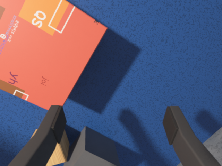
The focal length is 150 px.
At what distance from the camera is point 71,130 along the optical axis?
227mm

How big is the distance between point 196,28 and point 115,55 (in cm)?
12.1

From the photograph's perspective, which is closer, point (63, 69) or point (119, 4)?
point (63, 69)

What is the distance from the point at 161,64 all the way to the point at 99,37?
115 millimetres

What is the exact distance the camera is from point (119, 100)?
0.742 feet

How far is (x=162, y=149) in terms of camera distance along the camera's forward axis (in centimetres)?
26.2

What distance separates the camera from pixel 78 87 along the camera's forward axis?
8.32 inches

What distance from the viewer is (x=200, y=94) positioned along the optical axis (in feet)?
0.800

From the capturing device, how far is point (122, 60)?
0.211 metres

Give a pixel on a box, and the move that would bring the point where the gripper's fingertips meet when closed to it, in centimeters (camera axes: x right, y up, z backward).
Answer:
(44, 48), offset (-6.4, 5.9, -0.9)

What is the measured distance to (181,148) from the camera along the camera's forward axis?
0.104 meters

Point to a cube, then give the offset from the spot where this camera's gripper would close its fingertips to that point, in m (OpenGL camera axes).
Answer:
(92, 150), offset (-0.026, -0.056, -0.054)

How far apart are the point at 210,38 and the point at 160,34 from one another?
79 mm

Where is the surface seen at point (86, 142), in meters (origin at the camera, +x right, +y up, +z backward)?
(-0.031, -0.076, -0.192)

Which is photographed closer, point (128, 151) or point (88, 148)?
point (88, 148)

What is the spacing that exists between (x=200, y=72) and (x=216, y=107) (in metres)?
0.074

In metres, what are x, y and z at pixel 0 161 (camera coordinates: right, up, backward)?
(-0.162, -0.116, -0.224)

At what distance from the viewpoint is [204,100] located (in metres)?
0.248

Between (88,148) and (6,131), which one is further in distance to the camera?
(6,131)
